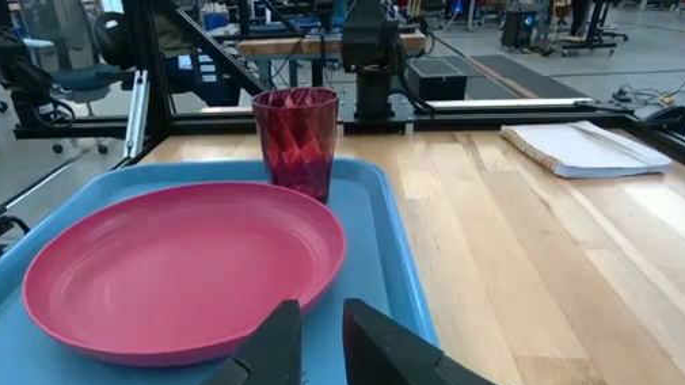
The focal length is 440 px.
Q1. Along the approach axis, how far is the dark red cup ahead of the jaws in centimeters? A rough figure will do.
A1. 34 centimeters

